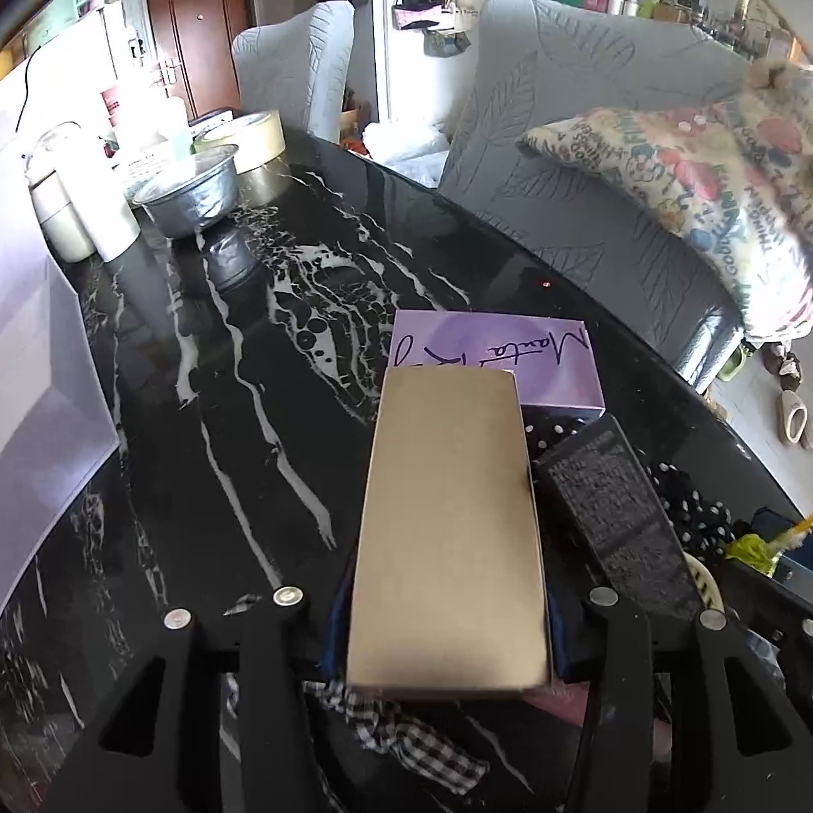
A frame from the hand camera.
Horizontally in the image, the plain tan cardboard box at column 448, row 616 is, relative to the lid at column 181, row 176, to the right.
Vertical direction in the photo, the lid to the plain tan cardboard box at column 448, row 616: down.
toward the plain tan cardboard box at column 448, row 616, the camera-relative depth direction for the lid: closer
